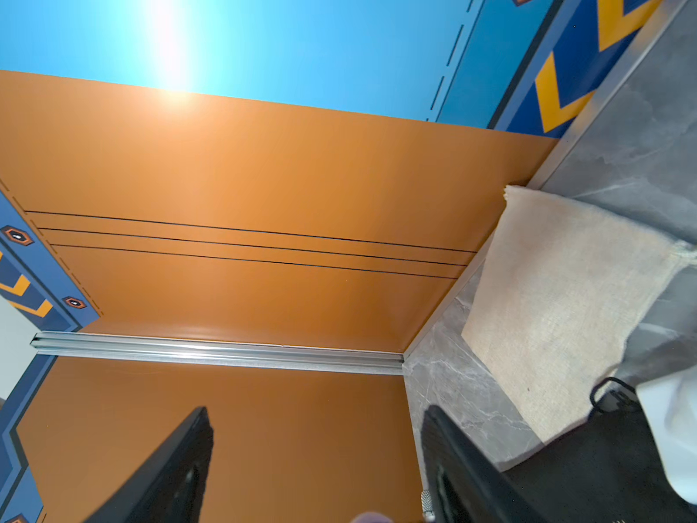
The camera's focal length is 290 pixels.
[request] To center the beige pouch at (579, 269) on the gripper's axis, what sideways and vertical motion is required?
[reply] 27.1 centimeters to the right / 6.0 centimeters down
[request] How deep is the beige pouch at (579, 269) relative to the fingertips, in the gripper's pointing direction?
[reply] ~20.5 centimeters
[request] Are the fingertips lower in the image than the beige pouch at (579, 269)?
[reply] yes
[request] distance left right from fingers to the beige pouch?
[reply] 27.1 centimeters to the right
